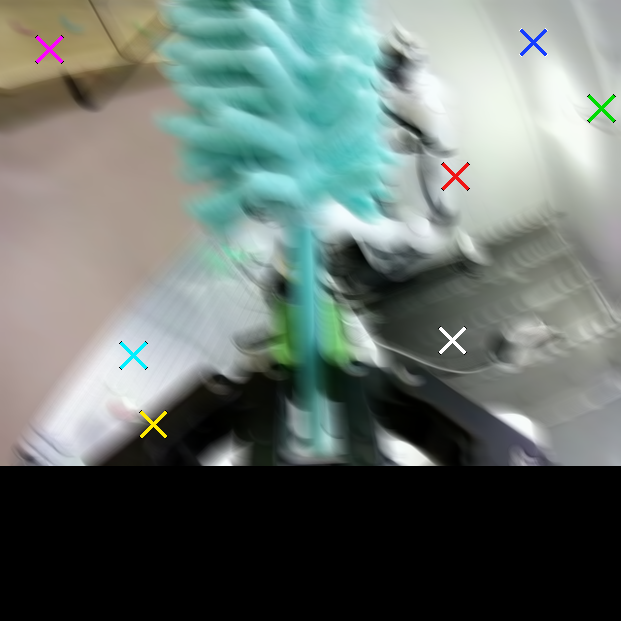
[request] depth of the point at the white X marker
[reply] 3.12 metres
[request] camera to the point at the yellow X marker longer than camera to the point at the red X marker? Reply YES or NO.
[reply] NO
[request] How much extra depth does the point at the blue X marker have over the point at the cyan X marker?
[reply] 1.47 metres
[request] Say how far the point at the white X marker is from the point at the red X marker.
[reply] 1.77 metres
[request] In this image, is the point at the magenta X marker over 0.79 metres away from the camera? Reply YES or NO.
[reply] NO
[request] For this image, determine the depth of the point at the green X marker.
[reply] 1.63 metres
